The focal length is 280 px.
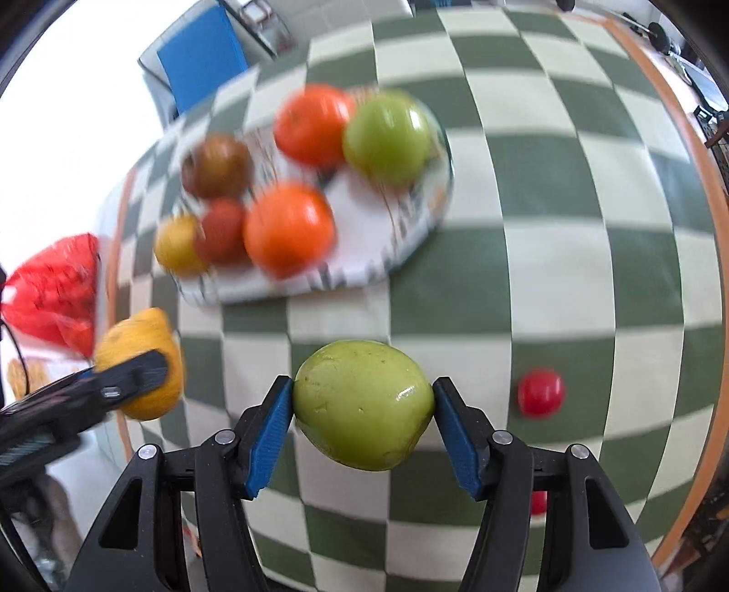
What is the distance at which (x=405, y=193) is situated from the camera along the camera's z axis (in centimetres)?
17.4

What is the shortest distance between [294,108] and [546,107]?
19.7 cm

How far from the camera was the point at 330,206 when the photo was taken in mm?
187

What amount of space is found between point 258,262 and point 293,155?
7.9 centimetres

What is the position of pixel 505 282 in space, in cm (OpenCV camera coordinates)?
(9.0, -1.7, 16.1)

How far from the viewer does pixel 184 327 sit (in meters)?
0.265

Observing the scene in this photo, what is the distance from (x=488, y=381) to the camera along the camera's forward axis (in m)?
0.162

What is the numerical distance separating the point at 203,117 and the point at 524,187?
1.368 ft

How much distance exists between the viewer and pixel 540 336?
0.151 m

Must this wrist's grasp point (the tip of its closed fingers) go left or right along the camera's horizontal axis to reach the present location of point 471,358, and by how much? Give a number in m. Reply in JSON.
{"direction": "right", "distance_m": 0.068}

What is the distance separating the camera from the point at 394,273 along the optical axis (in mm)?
187

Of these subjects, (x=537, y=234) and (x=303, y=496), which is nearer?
(x=537, y=234)

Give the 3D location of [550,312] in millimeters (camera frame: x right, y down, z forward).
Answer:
(119, 2, 150)

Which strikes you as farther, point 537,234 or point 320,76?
point 320,76

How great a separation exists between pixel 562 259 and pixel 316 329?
18.1 cm

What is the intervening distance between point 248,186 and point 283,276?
11.1cm

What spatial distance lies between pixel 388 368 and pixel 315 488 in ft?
0.559

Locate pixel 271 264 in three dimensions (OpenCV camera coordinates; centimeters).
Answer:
(-5.8, -2.8, 17.1)

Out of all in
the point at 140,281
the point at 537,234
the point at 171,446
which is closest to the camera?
the point at 537,234

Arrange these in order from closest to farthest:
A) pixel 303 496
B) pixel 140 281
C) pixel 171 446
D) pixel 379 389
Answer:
1. pixel 379 389
2. pixel 303 496
3. pixel 171 446
4. pixel 140 281

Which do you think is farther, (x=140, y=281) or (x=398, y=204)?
(x=140, y=281)

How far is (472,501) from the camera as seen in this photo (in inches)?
6.24

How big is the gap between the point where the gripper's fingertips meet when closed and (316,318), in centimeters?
8.9

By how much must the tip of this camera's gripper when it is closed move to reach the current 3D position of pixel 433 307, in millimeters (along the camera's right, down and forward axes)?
(45, -37, 48)

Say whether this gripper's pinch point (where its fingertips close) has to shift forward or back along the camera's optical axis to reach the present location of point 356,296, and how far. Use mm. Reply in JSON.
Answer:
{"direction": "forward", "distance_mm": 67}

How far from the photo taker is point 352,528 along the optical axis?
0.189m

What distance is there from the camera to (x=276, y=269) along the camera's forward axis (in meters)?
0.175
